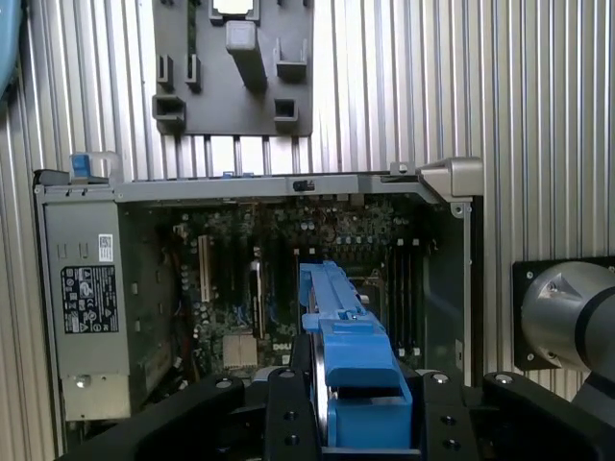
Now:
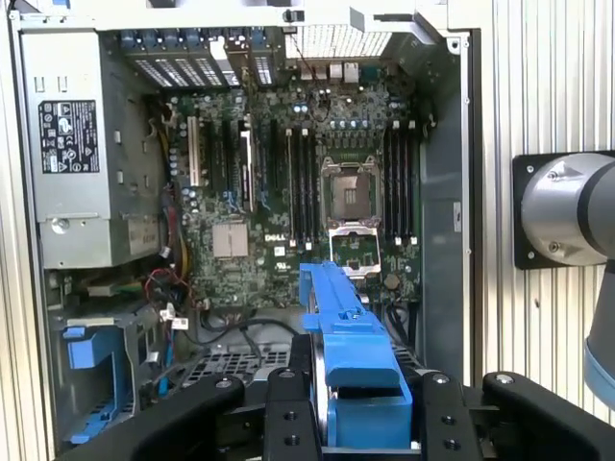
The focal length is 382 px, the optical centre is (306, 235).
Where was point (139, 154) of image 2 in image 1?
[154, 287]
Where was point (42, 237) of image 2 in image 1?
[64, 392]
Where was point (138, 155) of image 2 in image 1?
[153, 289]
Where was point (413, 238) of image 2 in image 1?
[416, 349]
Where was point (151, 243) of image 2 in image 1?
[165, 363]
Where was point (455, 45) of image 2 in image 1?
[458, 209]
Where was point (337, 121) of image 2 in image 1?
[343, 237]
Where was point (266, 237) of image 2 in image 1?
[274, 346]
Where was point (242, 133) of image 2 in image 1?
[252, 265]
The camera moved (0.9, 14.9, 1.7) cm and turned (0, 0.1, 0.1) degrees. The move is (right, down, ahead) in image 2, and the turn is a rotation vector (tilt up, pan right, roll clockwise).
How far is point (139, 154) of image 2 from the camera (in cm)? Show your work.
Match in image 1: (154, 287)
Lens distortion: small
Without the rotation = (154, 287) rotated by (0, -0.1, -0.1) degrees = (153, 287)
Shift in y = 287 − 154 = 133 px
Pixels from centre = 287 − 235 = 52 px
Depth = (focal length × move down − pixels from centre × move ahead) ÷ shift = (382 × 14.9 − 52 × 1.7) ÷ 133 = (5691.8 − 88.4) ÷ 133 = 5603.4 ÷ 133 = 42.1 cm
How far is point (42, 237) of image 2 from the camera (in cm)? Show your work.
Match in image 1: (64, 392)
Lens distortion: small
Without the rotation = (64, 392) rotated by (0, -0.1, -0.1) degrees = (63, 393)
Shift in y = 393 − 237 = 156 px
Pixels from centre = 393 − 235 = 158 px
Depth = (focal length × move down − pixels from centre × move ahead) ÷ shift = (382 × 14.9 − 158 × 1.7) ÷ 156 = (5691.8 − 268.6) ÷ 156 = 5423.2 ÷ 156 = 34.8 cm
